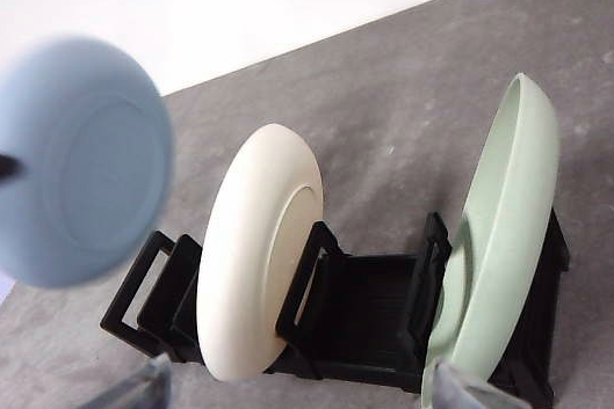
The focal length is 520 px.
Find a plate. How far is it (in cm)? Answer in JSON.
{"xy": [73, 176], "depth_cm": 31.3}
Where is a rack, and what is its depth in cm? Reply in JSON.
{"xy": [352, 321], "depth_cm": 45.1}
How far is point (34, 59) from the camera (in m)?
0.28
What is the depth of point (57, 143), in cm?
29.7
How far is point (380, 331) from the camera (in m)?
0.43
